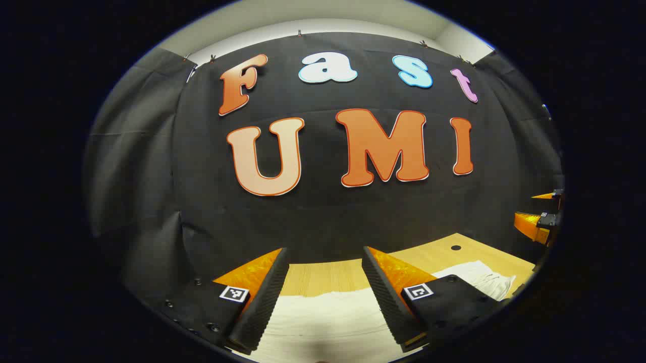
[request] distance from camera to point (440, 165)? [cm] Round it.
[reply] The camera is 53 cm from point (440, 165).
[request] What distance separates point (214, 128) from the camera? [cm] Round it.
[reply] Roughly 56 cm from the viewpoint.
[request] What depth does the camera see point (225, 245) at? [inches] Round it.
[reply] I'd say 25 in.
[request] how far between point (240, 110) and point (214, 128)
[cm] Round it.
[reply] Best guess: 16 cm.
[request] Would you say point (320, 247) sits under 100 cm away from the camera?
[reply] yes
